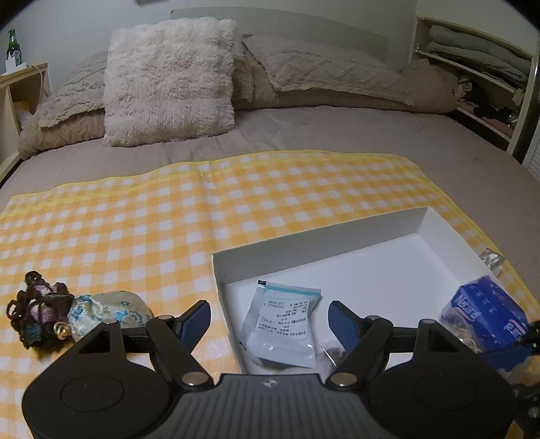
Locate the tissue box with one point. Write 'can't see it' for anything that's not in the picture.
can't see it
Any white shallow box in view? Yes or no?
Yes
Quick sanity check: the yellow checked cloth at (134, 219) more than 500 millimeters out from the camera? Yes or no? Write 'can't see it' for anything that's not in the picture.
No
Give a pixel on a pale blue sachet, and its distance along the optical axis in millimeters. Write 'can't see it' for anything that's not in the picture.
(282, 327), 220 millimeters
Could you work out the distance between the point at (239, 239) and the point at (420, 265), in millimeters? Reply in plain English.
Somewhere around 250 millimeters.
